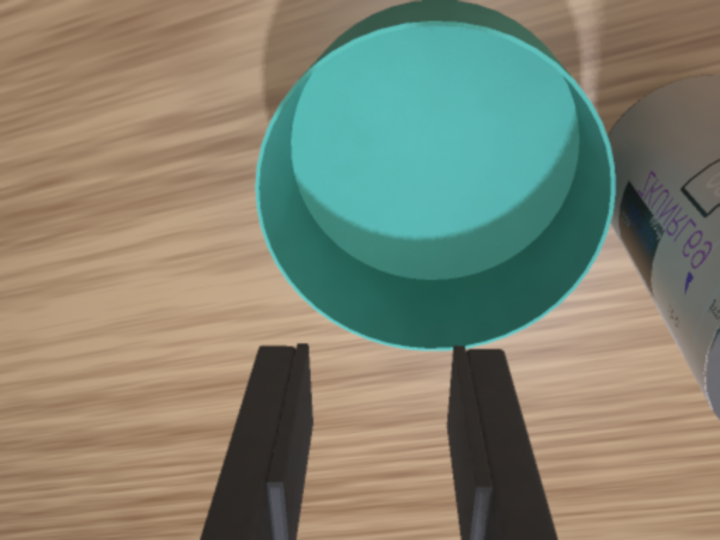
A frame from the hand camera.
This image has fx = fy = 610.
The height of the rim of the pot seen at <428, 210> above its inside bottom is 1.9 in.
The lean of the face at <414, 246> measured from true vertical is 90 deg.
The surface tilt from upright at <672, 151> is 0 deg.
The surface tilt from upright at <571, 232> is 0 deg.
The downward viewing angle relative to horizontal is 59 deg.
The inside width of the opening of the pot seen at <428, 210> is 4.4 in.
